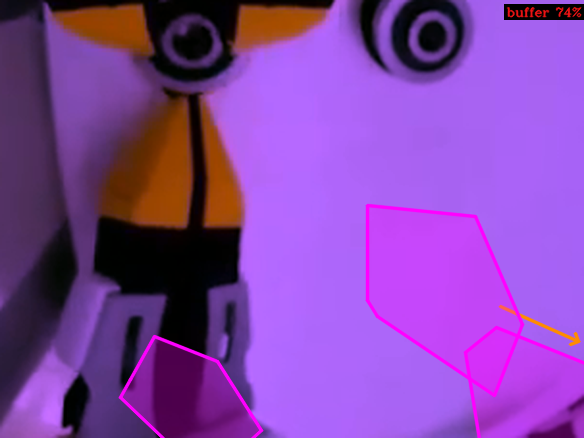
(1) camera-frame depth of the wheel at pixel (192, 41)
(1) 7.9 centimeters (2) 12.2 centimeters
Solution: (2) 12.2 centimeters
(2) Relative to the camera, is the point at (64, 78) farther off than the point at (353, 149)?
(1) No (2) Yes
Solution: (1) No
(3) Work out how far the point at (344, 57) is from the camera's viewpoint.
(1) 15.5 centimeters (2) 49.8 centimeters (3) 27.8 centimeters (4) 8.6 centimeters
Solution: (1) 15.5 centimeters
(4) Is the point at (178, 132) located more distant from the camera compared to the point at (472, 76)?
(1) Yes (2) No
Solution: (2) No
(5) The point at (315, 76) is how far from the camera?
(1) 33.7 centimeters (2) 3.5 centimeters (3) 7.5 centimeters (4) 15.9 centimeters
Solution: (4) 15.9 centimeters
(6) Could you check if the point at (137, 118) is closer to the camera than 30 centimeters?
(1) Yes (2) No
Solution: (1) Yes
